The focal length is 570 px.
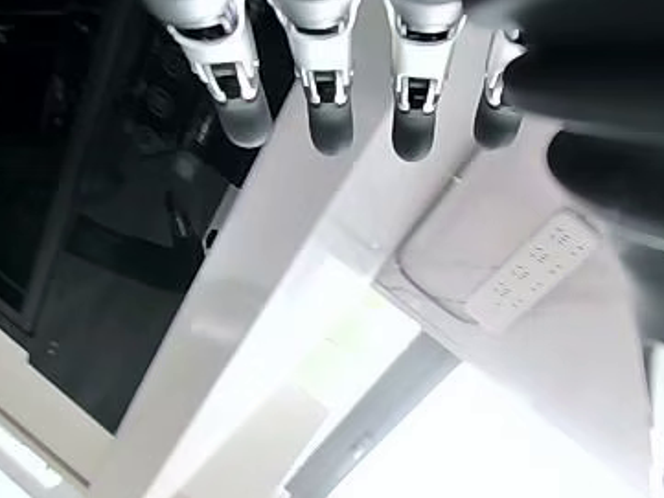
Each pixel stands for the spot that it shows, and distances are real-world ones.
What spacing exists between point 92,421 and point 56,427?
5.3cm

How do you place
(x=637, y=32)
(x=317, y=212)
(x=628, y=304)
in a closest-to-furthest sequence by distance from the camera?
(x=637, y=32)
(x=317, y=212)
(x=628, y=304)

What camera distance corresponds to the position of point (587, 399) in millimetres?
798

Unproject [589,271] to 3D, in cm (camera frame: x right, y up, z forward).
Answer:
(34.3, -3.0, 72.4)

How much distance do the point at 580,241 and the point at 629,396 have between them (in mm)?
251

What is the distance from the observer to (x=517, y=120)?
155 mm

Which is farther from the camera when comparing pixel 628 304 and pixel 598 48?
pixel 628 304

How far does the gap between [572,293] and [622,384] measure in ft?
0.509

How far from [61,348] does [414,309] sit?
55.1cm

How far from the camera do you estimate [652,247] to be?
6.0cm

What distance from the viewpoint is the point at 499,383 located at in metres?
0.868

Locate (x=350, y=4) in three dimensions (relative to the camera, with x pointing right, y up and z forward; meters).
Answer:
(0.004, 0.051, 0.121)

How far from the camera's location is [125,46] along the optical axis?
303mm

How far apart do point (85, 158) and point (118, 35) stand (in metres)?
0.082

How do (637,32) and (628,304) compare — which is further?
(628,304)

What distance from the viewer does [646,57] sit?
5.1cm

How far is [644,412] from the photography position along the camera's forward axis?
75.5 cm

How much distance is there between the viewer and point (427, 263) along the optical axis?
2.797ft

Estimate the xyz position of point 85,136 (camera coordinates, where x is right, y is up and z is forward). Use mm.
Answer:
(-134, 62, 347)

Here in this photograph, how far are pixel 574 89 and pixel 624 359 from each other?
0.803 meters

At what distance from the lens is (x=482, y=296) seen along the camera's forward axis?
0.802 m

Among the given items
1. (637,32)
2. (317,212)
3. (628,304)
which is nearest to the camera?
(637,32)
